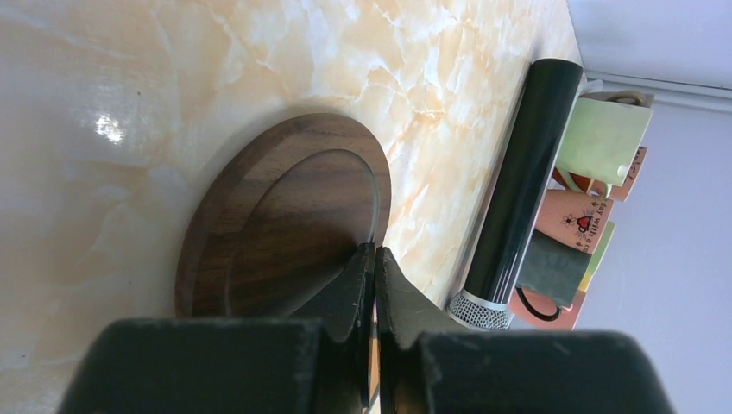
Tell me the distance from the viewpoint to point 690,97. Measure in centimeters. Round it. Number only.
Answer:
55
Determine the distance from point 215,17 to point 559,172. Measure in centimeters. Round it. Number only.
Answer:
46
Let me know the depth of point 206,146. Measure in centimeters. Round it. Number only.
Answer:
9
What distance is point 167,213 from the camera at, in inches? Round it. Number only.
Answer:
3
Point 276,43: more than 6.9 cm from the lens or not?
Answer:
Yes.
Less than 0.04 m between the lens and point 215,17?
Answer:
No.
